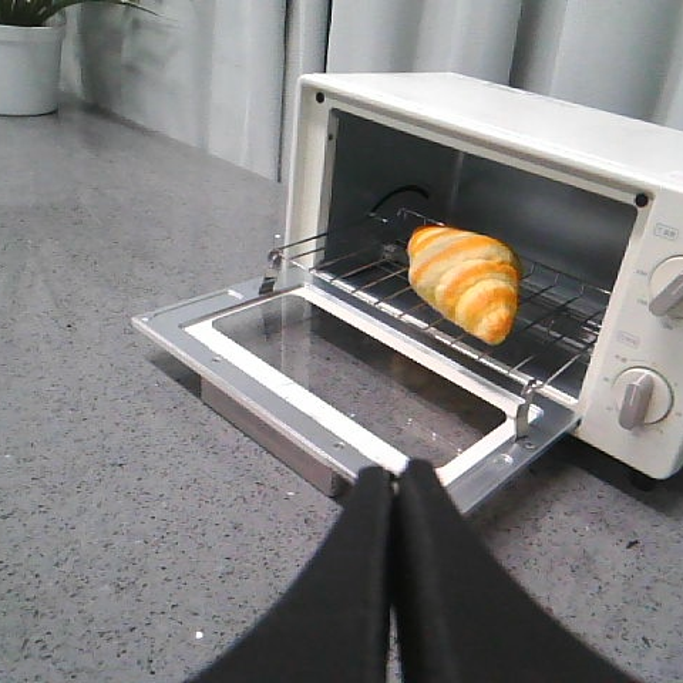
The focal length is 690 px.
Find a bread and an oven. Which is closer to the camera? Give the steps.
Bread: at (466, 273), depth ≈ 48.4 cm
Oven: at (658, 238), depth ≈ 40.0 cm
Compare the depths: 40.0 < 48.4
Answer: oven
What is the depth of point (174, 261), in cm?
68.4
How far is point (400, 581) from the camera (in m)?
0.09
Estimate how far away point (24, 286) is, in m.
0.59
